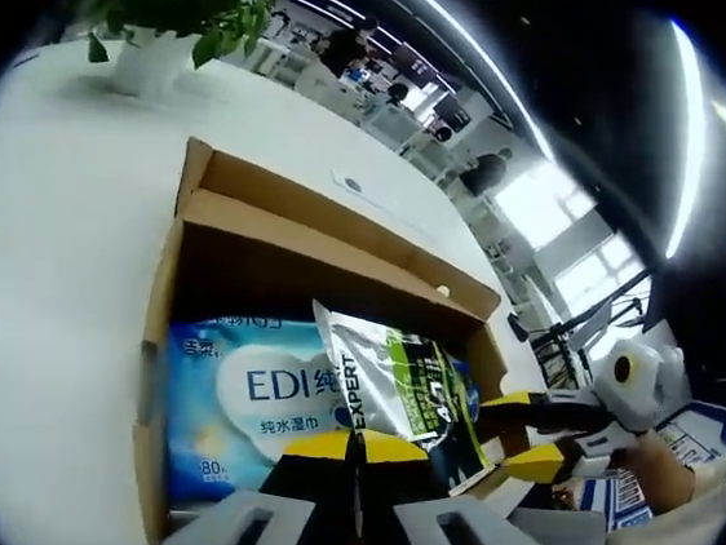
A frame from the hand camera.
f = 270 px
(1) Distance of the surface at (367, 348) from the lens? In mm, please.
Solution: Around 148 millimeters.
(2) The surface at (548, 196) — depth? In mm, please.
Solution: Around 4047 millimeters.
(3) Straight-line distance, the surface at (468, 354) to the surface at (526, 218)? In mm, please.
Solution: Around 5044 millimeters.
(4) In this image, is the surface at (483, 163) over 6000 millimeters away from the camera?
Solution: No.
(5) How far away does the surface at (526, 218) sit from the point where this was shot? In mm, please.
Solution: Around 4272 millimeters.
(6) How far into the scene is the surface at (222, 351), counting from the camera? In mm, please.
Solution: Around 135 millimeters.
